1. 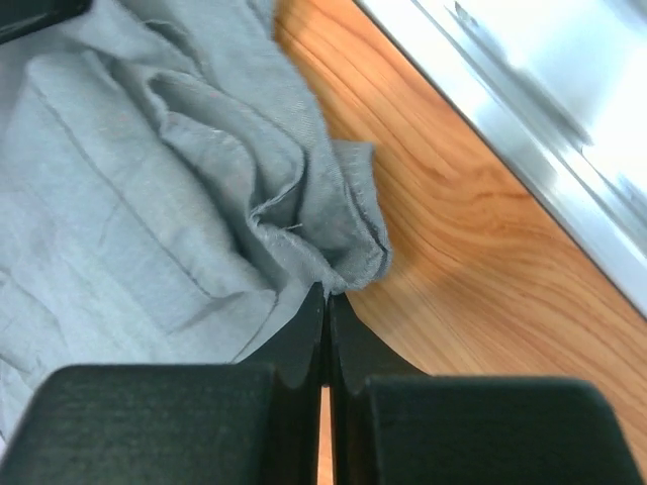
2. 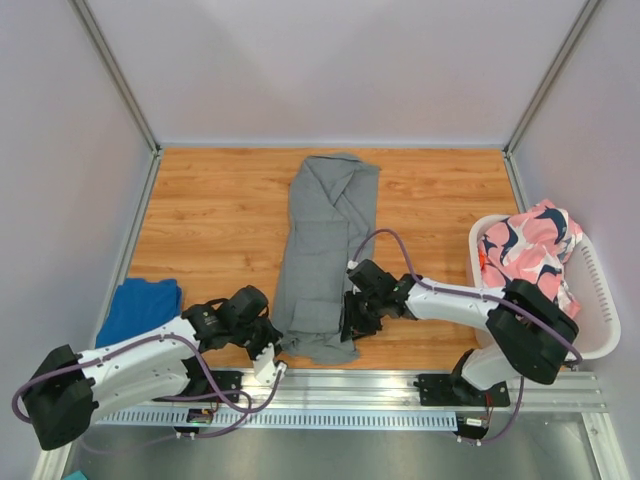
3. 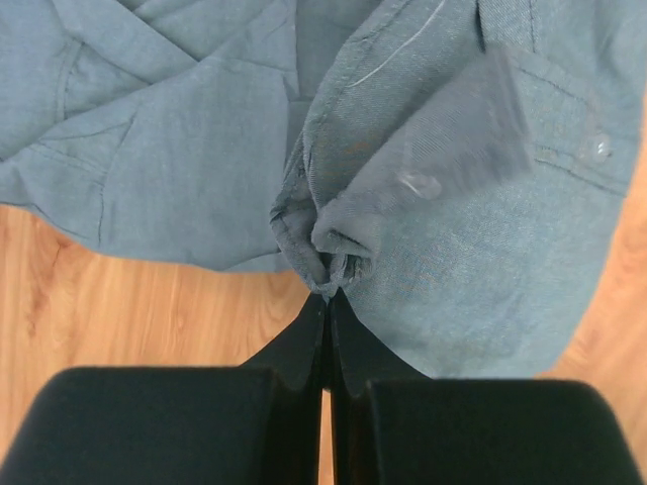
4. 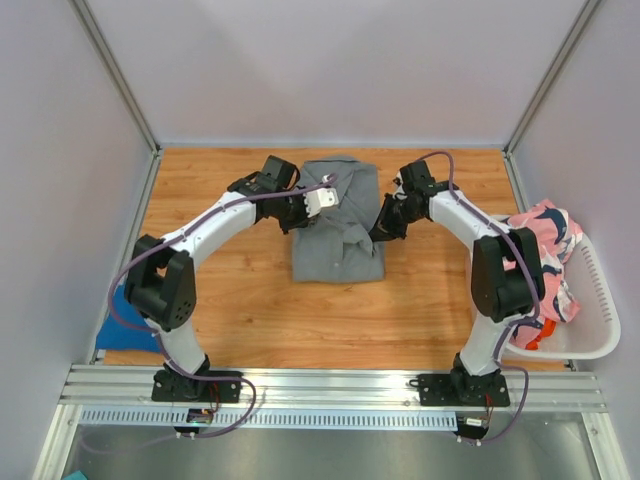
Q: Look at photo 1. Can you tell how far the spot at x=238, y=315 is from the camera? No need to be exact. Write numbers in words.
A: Seventeen centimetres
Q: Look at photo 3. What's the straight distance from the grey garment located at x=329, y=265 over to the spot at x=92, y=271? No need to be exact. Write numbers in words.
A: Twenty-four centimetres
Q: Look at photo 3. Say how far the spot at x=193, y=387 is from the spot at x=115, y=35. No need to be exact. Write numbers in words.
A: Twenty-eight centimetres
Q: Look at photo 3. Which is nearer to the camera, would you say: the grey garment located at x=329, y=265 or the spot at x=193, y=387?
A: The spot at x=193, y=387
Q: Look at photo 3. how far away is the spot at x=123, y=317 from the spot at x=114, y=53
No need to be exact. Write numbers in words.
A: Nineteen centimetres
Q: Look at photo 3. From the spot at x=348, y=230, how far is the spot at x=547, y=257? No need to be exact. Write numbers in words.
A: Twelve centimetres
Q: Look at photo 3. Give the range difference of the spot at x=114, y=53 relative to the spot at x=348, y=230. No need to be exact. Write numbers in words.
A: Eleven centimetres
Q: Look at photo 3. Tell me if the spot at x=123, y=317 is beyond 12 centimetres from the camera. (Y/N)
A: Y
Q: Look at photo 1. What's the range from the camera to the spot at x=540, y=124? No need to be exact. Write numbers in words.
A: Ten centimetres
